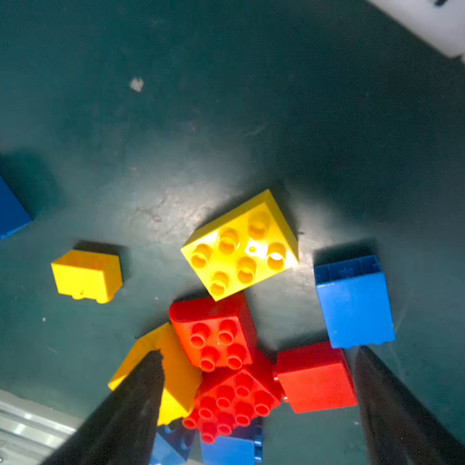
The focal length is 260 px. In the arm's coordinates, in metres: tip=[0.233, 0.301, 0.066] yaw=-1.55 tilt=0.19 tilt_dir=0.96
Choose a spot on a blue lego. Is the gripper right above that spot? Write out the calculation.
Blue lego: at (350, 283)
Going straight down, the gripper lands at: (266, 282)
Offset right in the picture ≈ 0.041 m
Offset up in the picture ≈ 0.013 m
Picture right, in the arm's axes = (cos(yaw), sin(yaw)) = (cos(-1.55), sin(-1.55)) = (0.021, -1.000)
Picture up, in the arm's axes = (-sin(yaw), cos(yaw)) = (1.000, 0.021)
Move = offset right * picture right + offset up * picture up = 0.041 * (0.021, -1.000) + 0.013 * (1.000, 0.021) = (0.014, -0.041) m
New position = tip + move = (0.233, 0.301) + (0.014, -0.041) = (0.247, 0.260) m
Length of the move = sqrt(0.014^2 + (-0.041)^2) = 0.043 m
Lined up (within 0.02 m)? 0.043 >= 0.02, so no
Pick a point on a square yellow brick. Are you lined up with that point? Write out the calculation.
Square yellow brick: at (86, 273)
Going straight down, the gripper lands at: (266, 282)
Offset right in the picture ≈ -0.099 m
Offset up in the picture ≈ 0.006 m
Picture right, in the arm's axes = (cos(yaw), sin(yaw)) = (cos(-1.55), sin(-1.55)) = (0.021, -1.000)
Picture up, in the arm's axes = (-sin(yaw), cos(yaw)) = (1.000, 0.021)
Move = offset right * picture right + offset up * picture up = -0.099 * (0.021, -1.000) + 0.006 * (1.000, 0.021) = (0.004, 0.099) m
New position = tip + move = (0.233, 0.301) + (0.004, 0.099) = (0.237, 0.400) m
Length of the move = sqrt(0.004^2 + 0.099^2) = 0.099 m
Lined up (within 0.02 m)? 0.099 >= 0.02, so no
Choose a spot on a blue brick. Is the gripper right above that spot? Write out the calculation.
Blue brick: at (236, 449)
Going straight down, the gripper lands at: (266, 282)
Offset right in the picture ≈ -0.016 m
Offset up in the picture ≈ -0.120 m
Picture right, in the arm's axes = (cos(yaw), sin(yaw)) = (cos(-1.55), sin(-1.55)) = (0.021, -1.000)
Picture up, in the arm's axes = (-sin(yaw), cos(yaw)) = (1.000, 0.021)
Move = offset right * picture right + offset up * picture up = -0.016 * (0.021, -1.000) + (-0.120) * (1.000, 0.021) = (-0.120, 0.013) m
New position = tip + move = (0.233, 0.301) + (-0.120, 0.013) = (0.113, 0.314) m
Length of the move = sqrt((-0.120)^2 + 0.013^2) = 0.121 m
Lined up (within 0.02 m)? 0.121 >= 0.02, so no
